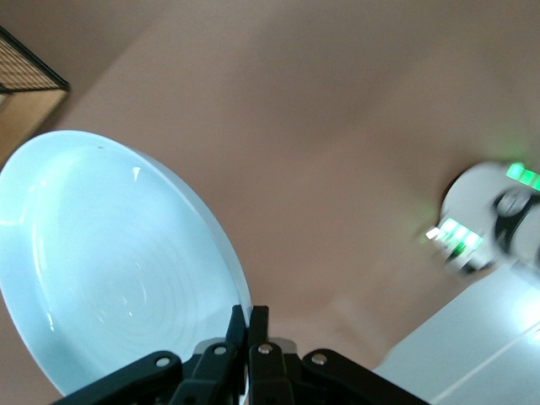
Q1. Which is further off, the surface at (414, 303) or the surface at (120, 21)?
A1. The surface at (414, 303) lies farther out.

Q2. The surface at (245, 292) vs the surface at (408, 27), which is nearer the lens?
A2. Going with the surface at (245, 292).

Q3. the camera and the surface at (515, 114) less than 50 in apart? Return a boolean.
A3. true

Q4. Compute the norm of the vector from the surface at (414, 303) to the surface at (433, 237). Roughly is fine.
A4. Approximately 6 in.

